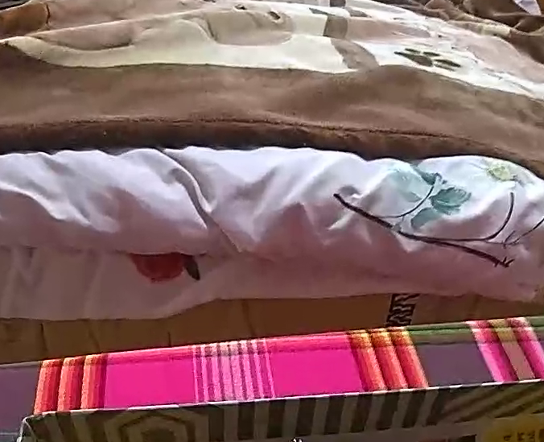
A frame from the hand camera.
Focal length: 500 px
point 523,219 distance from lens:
464 mm
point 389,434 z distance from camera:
167 mm
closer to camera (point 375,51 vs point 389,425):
point 389,425
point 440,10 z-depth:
1705 mm
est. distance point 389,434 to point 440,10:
1877 mm
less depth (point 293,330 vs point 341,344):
point 341,344
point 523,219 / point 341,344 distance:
336 mm
